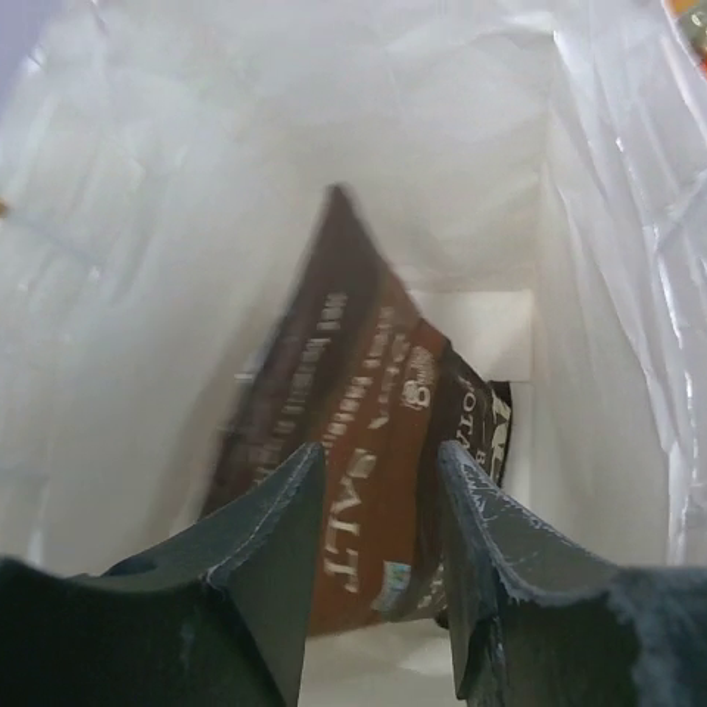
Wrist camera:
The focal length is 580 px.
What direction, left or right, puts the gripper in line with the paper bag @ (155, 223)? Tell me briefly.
Going by the photo, left.
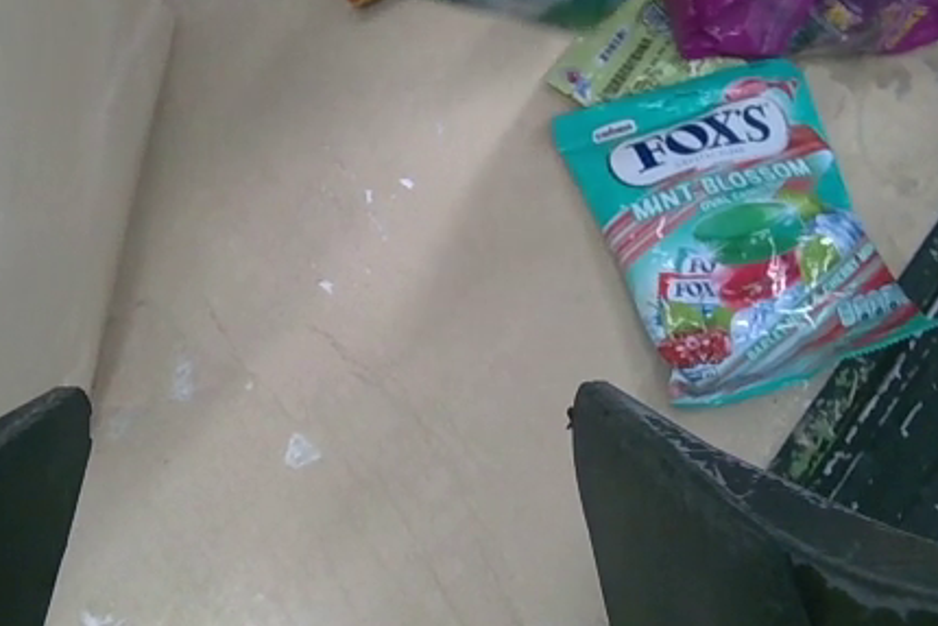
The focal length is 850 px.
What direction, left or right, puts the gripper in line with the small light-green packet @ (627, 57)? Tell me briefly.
Going by the photo, right.
